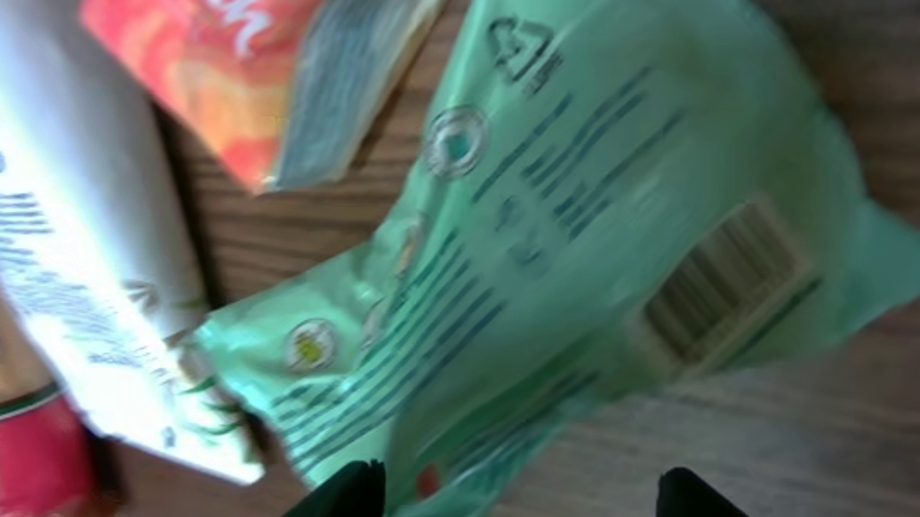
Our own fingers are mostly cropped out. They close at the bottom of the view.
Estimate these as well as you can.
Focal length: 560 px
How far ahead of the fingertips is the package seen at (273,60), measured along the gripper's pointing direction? 1.0 inches
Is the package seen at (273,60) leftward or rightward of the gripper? left
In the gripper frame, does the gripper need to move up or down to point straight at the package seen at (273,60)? up
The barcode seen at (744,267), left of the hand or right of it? right
